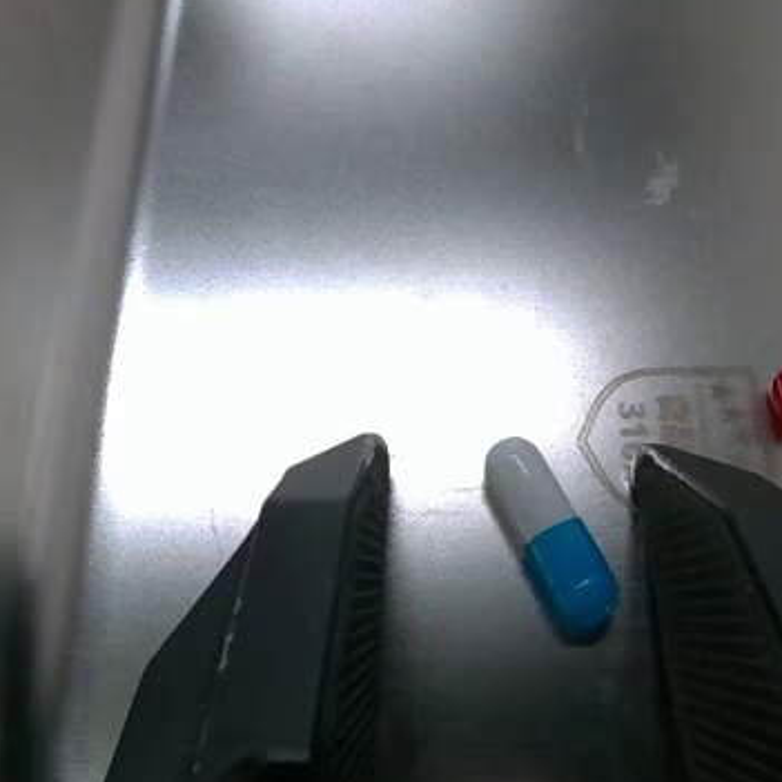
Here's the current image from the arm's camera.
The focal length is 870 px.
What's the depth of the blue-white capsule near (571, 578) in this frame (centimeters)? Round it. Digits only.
10
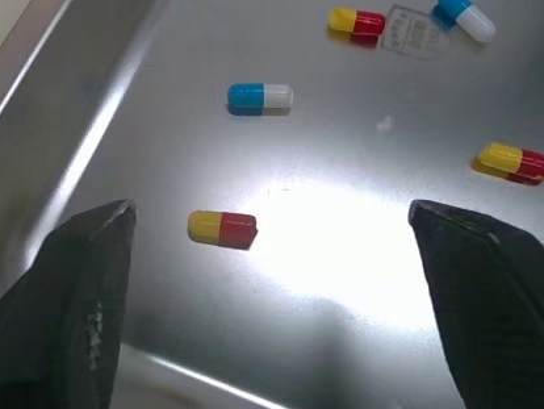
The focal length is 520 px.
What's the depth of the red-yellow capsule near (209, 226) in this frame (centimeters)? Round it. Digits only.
14
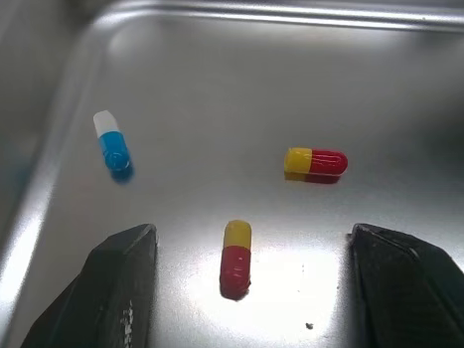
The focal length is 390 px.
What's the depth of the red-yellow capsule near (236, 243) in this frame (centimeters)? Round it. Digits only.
10
